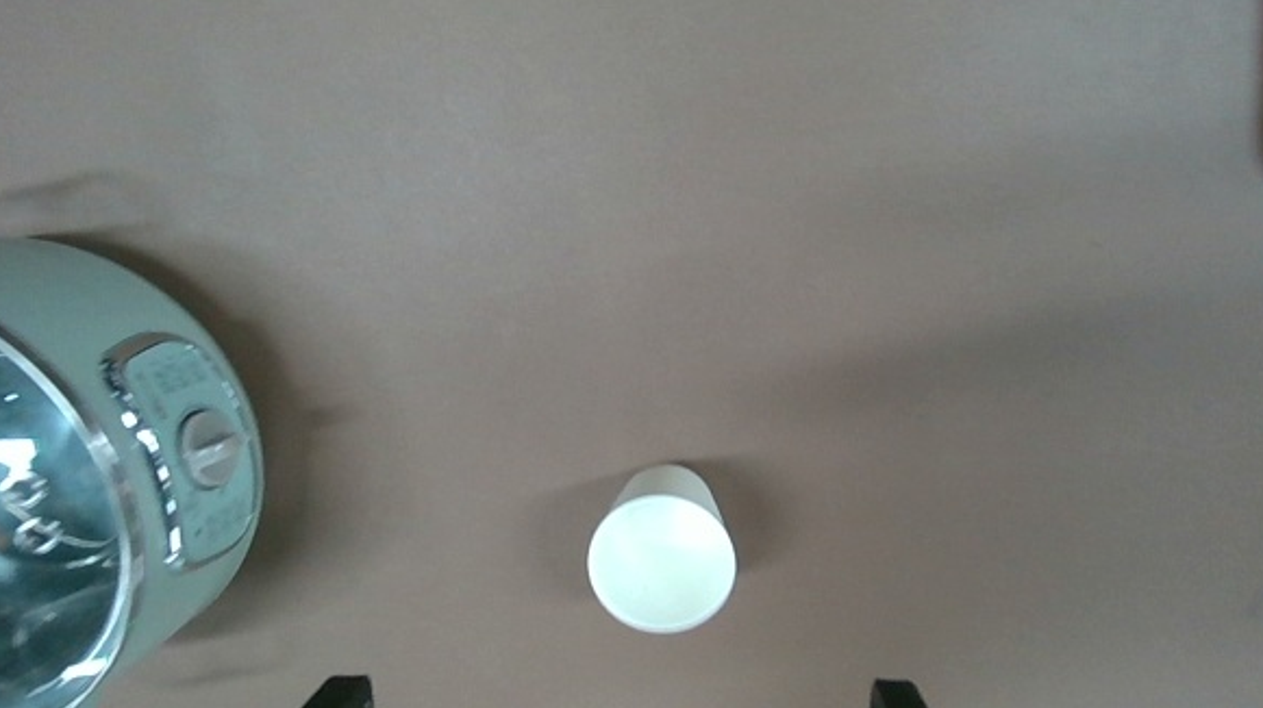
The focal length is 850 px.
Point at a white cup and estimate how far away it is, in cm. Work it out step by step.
Position in the image: (659, 559)
Edge pixels: (589, 579), (725, 527)
Size in the image = √((725 − 589)² + (579 − 527)²) = 146 px
Real size ≈ 7.6 cm
Distance = focal length × real size ÷ size in the image = 850 × 7.6 ÷ 146 = 44.2 cm
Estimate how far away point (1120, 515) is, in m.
0.515
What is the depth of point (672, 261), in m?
0.481
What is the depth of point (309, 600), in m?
0.543
